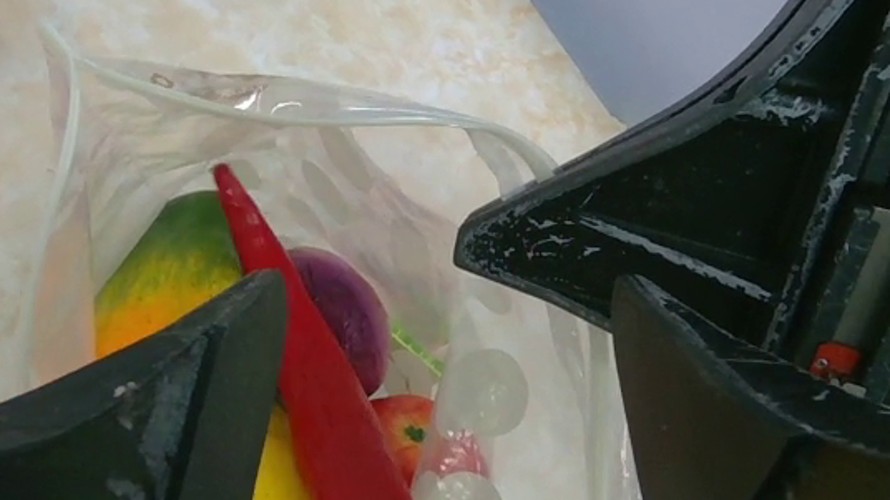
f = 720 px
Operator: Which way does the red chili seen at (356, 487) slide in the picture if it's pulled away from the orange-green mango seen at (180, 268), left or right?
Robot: Right.
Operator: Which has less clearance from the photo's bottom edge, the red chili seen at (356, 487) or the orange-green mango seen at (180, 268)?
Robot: The red chili.
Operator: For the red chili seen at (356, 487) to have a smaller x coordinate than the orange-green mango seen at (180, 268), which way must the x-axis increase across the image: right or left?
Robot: Left.
